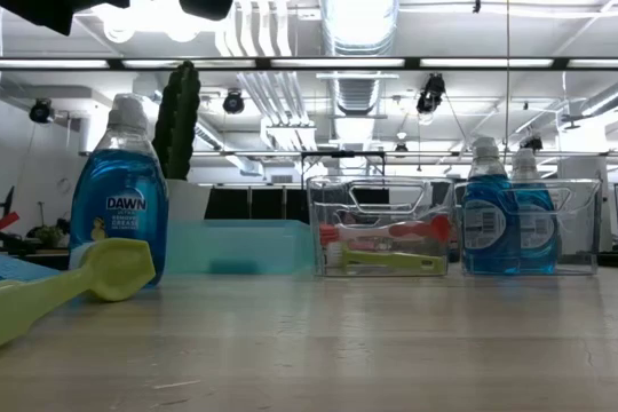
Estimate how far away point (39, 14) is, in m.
0.339
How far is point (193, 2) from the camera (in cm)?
34.6
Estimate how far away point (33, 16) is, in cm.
33.6
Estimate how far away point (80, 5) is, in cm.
34.1
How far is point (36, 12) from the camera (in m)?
0.337
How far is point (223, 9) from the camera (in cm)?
36.4
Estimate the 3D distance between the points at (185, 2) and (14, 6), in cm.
16.6
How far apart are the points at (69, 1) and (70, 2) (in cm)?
0.2
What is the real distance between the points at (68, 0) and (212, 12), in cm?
12.2
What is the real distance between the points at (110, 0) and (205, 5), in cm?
8.0
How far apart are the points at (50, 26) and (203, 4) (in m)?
0.144
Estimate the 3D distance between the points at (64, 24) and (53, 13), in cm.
1.2
